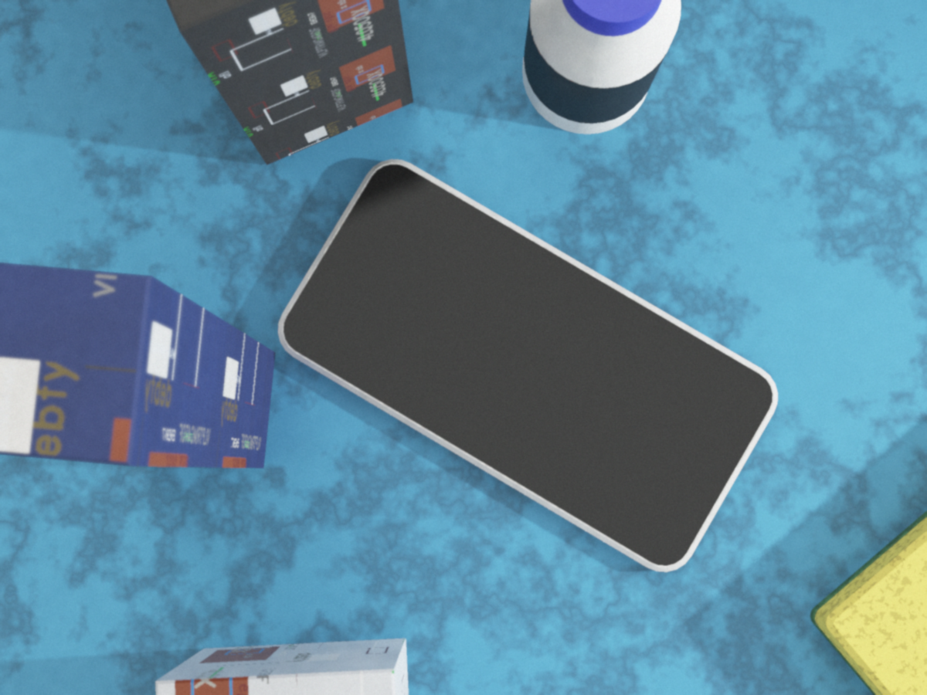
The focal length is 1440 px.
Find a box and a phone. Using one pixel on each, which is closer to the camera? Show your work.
Box: pixel (126, 374), depth ~ 29.5 cm
Phone: pixel (528, 364), depth ~ 48.0 cm
Comparison: 29.5 < 48.0
Answer: box
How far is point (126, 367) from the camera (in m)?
0.29
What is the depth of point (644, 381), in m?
0.48
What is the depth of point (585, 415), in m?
0.48
